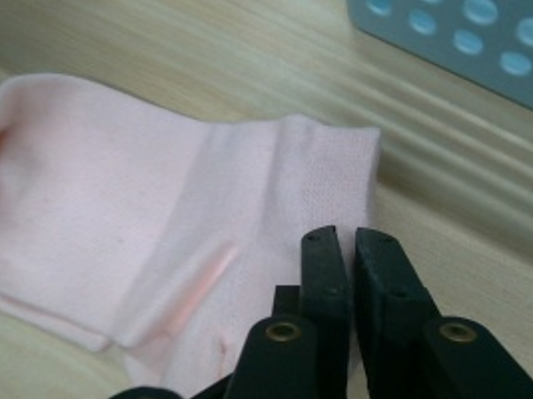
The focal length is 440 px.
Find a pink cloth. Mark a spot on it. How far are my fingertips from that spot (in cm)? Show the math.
Where the fingertips would meet: pixel (343, 262), depth ≈ 11.2 cm
Pink cloth: pixel (116, 220), depth ≈ 15.3 cm
Forward = object depth - fingertip depth = 15.3 - 11.2 = 4.1 cm
Right of the fingertips ≈ -7.7 cm
Down from the fingertips ≈ -1.2 cm
Distance = √(forward² + right² + down²) = √(4.1² + (-7.7)² + (-1.2)²) = 8.8 cm
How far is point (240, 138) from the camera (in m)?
0.148
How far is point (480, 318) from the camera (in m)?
0.138
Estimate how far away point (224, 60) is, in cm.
16.2
